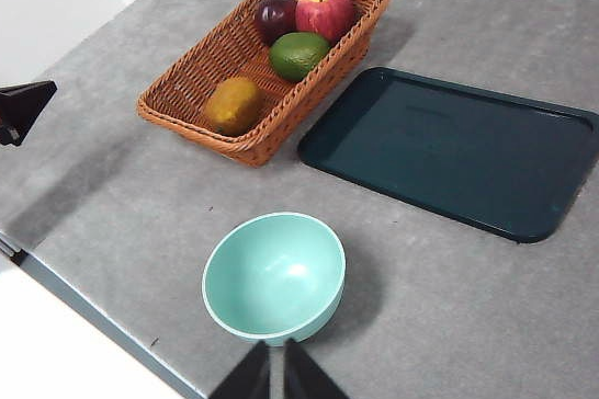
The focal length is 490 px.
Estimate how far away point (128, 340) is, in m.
0.47
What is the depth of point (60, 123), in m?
0.71
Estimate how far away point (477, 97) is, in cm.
51.9
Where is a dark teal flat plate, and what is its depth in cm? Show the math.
Position in the image: (452, 152)
Edge pixels: (336, 99), (580, 186)
Size in the image = √((580 − 336)² + (186 − 99)²) = 259 px
True size ≈ 26.9 cm
Distance = focal length × true size ÷ size in the image = 490 × 26.9 ÷ 259 = 50.9 cm
